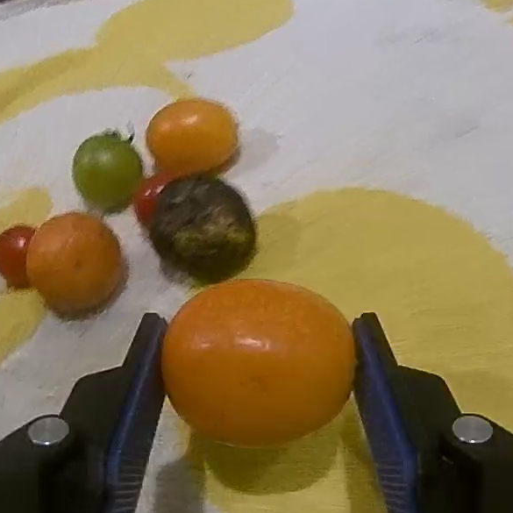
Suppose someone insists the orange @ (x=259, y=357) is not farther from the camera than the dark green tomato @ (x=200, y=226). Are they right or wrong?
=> Right.
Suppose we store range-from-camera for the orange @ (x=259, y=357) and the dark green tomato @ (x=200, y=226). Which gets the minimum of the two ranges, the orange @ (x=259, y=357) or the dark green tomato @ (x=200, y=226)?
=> The orange.
